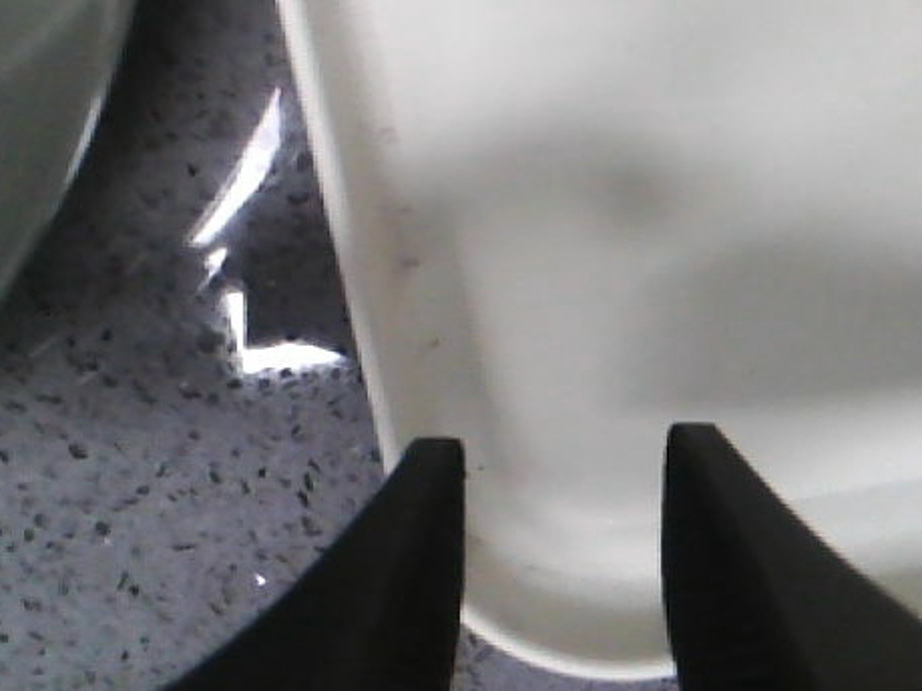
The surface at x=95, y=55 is 1.7 centimetres above the work surface.
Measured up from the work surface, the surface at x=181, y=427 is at 0.0 centimetres.
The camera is 14.2 centimetres above the work surface.
